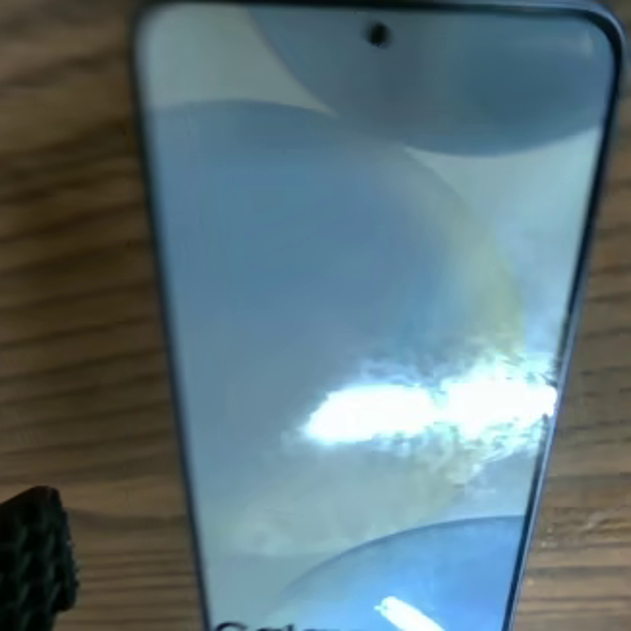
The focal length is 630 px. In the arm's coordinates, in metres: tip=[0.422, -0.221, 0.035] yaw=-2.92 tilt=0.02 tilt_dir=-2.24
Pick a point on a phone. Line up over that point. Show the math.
Phone: pixel (378, 134)
Spot straight below the gripper: (366, 405)
Error right in the picture ≈ 0.002 m
Error up in the picture ≈ 0.053 m
Picture right, in the arm's axes = (cos(yaw), sin(yaw)) = (cos(-2.92), sin(-2.92)) = (-0.976, -0.220)
Picture up, in the arm's axes = (-sin(yaw), cos(yaw)) = (0.220, -0.976)
Move = error right × picture right + error up × picture up = 0.002 × (-0.976, -0.220) + 0.053 × (0.220, -0.976) = (0.010, -0.052) m
Goal = tip + move = (0.422, -0.221) + (0.010, -0.052) = (0.432, -0.273) m
Length of the move = √(0.010² + (-0.052)²) = 0.053 m
Lined up before moving (within 0.02 m)? 0.053 ≥ 0.02, so no
